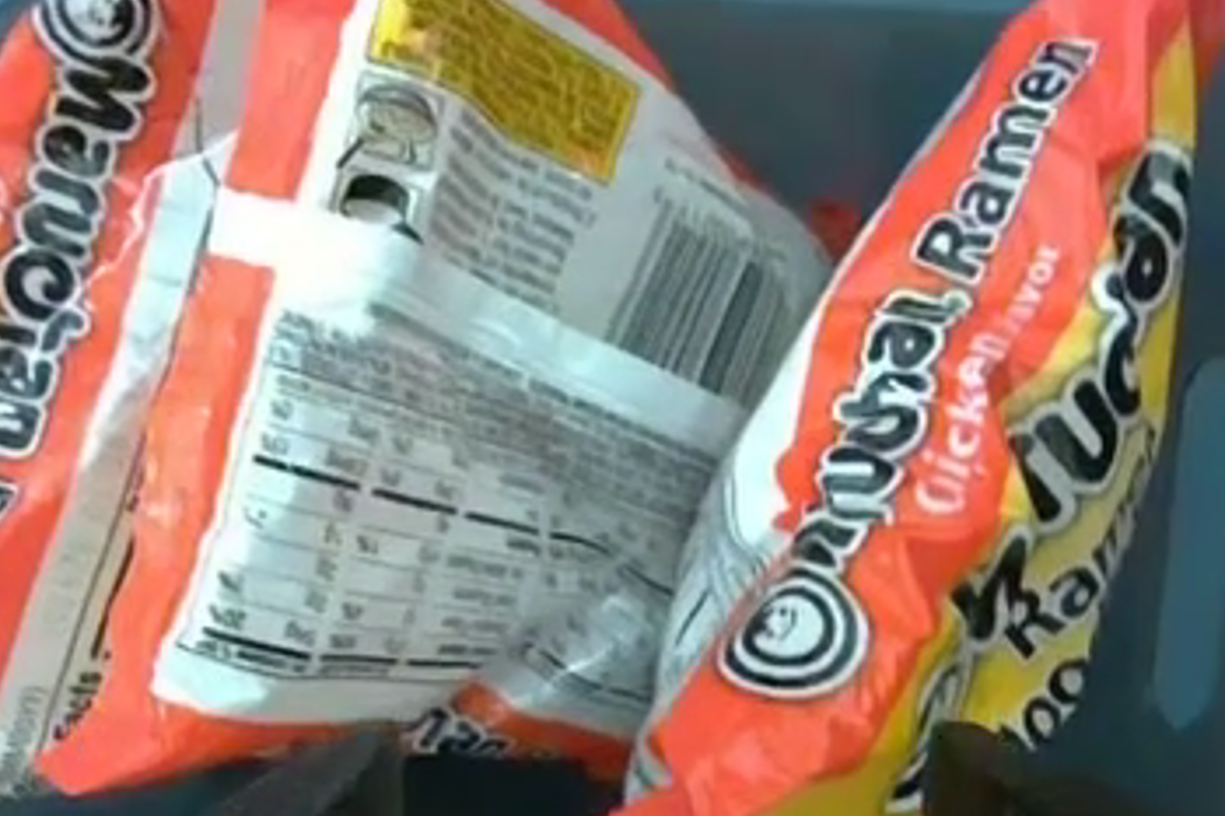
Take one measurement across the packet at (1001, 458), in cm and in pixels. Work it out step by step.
Actual size ≈ 4.4 cm
Endpoints: (773, 386), (1136, 502)
Apparent size = √((1136 − 773)² + (502 − 386)²) = 381 px
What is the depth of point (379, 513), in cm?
13.7
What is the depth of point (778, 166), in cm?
22.1
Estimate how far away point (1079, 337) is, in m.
0.12
